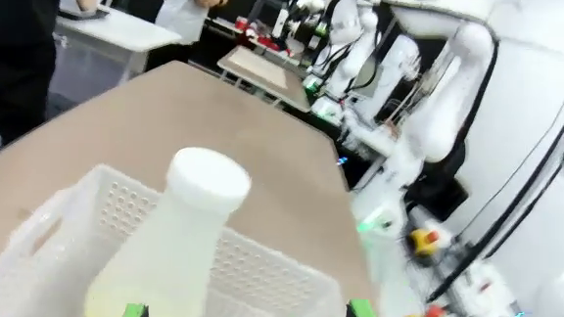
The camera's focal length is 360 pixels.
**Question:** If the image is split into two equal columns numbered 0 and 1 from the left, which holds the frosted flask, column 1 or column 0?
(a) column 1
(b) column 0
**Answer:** (b)

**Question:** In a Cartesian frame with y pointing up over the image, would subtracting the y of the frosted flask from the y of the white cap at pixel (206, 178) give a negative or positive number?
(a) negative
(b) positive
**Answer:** (b)

